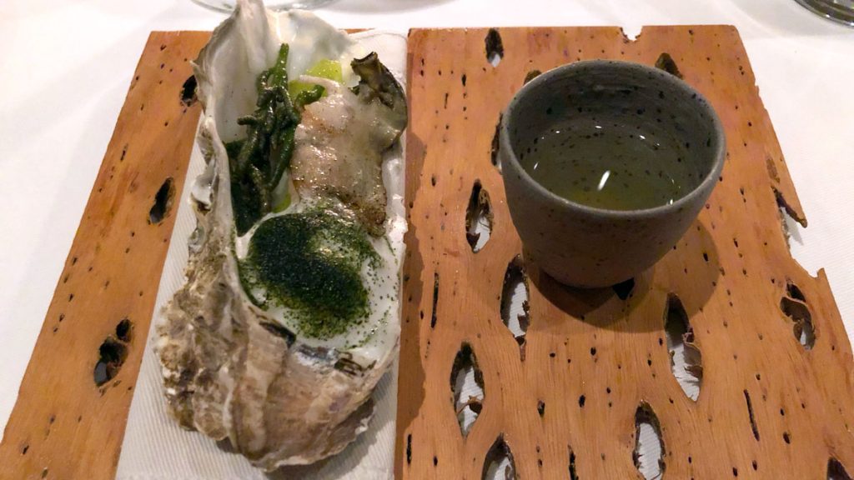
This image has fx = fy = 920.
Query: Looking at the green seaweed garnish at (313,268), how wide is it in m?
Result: 0.040 m.
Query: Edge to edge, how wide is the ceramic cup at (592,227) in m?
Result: 0.071 m.
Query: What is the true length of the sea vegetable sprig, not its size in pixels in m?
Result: 0.064 m.
